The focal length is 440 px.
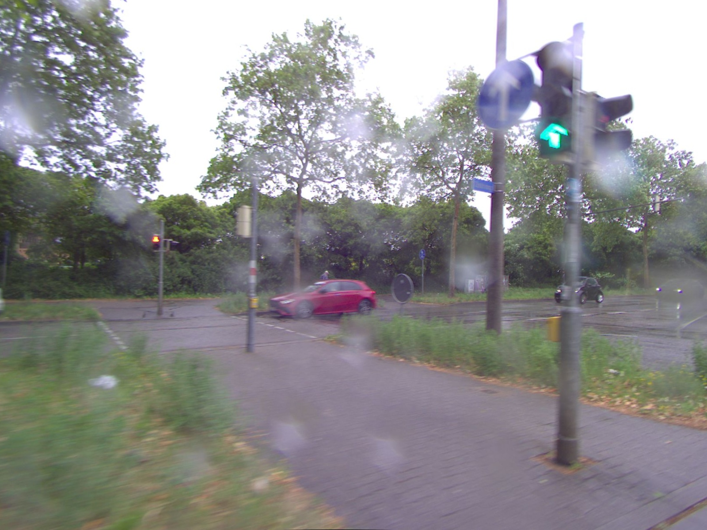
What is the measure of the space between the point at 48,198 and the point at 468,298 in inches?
840

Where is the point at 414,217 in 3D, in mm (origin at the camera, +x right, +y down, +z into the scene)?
(3890, -2932, 28210)

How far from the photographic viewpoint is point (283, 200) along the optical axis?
2691 centimetres

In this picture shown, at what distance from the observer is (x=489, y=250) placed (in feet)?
26.0

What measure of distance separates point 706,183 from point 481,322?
126ft

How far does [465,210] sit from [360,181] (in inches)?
504

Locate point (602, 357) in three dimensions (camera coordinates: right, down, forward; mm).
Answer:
(3862, 1385, 6870)

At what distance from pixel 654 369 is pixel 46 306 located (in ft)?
54.2

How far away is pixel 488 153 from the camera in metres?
4.14

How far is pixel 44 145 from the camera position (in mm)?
18555

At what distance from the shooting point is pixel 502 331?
791cm

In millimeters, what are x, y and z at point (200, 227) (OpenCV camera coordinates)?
(-8703, -2057, 24442)

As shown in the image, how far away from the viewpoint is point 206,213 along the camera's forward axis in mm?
25964

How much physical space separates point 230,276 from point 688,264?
2146 inches

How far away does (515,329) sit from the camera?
757 cm

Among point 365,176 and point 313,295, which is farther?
point 365,176

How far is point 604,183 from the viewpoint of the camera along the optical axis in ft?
101

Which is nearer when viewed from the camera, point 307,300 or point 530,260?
point 307,300

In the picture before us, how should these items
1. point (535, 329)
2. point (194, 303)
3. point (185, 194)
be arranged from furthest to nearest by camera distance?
point (185, 194), point (194, 303), point (535, 329)

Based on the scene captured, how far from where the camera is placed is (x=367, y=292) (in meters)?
17.6

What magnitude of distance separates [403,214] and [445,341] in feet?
69.4

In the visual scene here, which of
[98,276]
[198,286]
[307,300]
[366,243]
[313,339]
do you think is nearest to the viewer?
[313,339]

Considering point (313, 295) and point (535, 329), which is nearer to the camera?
point (535, 329)
